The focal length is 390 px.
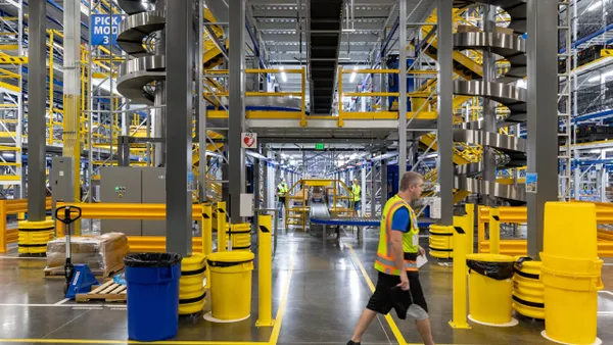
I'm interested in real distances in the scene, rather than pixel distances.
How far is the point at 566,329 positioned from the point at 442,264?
4163 mm

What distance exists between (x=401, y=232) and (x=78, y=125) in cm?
1076

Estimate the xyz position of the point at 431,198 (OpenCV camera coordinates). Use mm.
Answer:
(2859, 595, 8852)

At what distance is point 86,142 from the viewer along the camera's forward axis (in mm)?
16000

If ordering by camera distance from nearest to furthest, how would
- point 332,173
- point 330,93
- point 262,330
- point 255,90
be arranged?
1. point 262,330
2. point 330,93
3. point 255,90
4. point 332,173

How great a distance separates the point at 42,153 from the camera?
9617 millimetres

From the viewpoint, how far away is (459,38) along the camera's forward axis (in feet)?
31.0

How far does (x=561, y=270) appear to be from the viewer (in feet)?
14.8

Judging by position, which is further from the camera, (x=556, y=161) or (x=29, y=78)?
(x=29, y=78)

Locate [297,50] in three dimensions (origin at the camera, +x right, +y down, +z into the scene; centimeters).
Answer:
(-43, -600, 1905)

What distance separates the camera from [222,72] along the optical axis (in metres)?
12.5

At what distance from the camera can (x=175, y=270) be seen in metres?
4.67

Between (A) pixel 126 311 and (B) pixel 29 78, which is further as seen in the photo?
(B) pixel 29 78

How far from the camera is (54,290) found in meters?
6.74

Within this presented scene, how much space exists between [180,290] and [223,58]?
372 inches

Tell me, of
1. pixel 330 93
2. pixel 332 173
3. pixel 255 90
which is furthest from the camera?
pixel 332 173

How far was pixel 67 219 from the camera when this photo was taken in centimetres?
625

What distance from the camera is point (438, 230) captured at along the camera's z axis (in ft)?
29.7

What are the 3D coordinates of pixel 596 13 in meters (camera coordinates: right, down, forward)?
(13.87, -7.61, 18.56)

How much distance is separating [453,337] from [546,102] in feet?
11.1

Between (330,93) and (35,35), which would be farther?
(330,93)

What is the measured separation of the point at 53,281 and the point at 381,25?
1372cm

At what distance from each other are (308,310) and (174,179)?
2.73m
